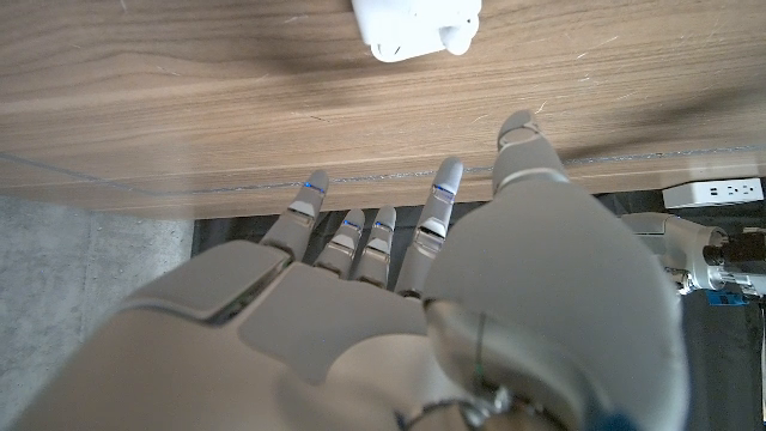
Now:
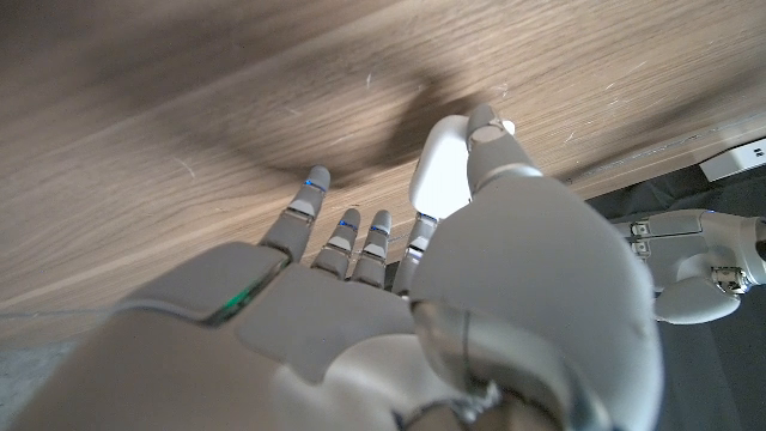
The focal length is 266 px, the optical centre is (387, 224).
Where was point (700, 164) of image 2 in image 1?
[663, 190]
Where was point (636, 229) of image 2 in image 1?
hidden
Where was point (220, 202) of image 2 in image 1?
[163, 59]
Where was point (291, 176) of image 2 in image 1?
[242, 51]
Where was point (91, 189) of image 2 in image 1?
out of view
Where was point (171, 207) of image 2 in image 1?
[105, 44]
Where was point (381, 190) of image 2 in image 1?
[346, 108]
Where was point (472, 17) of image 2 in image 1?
out of view
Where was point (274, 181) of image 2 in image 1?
[224, 51]
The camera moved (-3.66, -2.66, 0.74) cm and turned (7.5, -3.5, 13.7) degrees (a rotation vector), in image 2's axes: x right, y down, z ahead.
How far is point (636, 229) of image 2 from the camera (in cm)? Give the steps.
Same point in image 1: hidden, so can't triangulate
Depth by eye ≈ 35.5 cm
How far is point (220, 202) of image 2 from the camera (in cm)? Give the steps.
Same point in image 1: (163, 59)
Lens distortion: small, but non-square pixels can throw off triangulation
Depth by eye ≈ 19.1 cm
